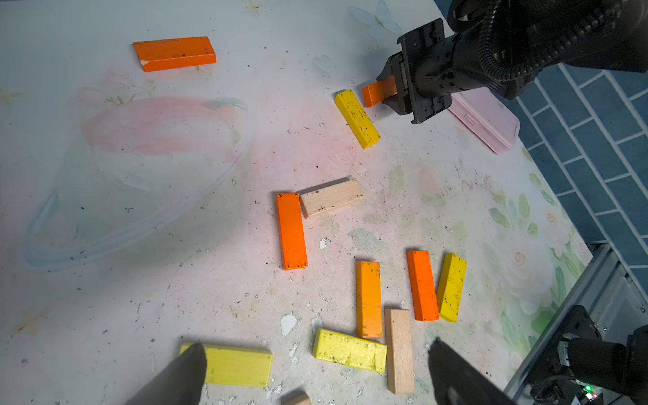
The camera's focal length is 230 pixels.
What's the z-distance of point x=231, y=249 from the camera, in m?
Approximately 0.263 metres.

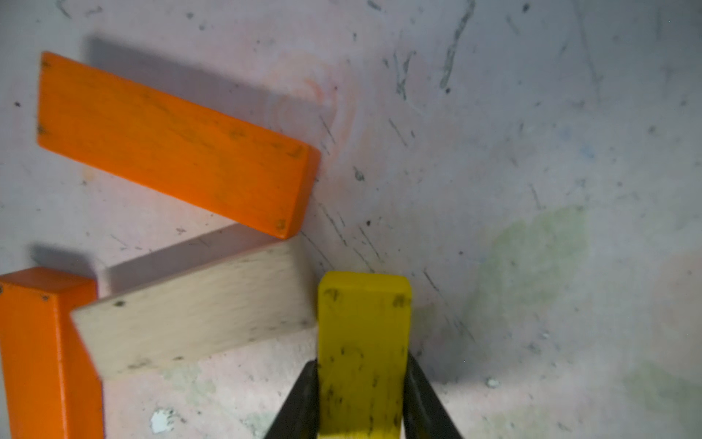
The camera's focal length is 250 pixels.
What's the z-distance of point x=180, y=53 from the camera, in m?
Approximately 0.085 metres.

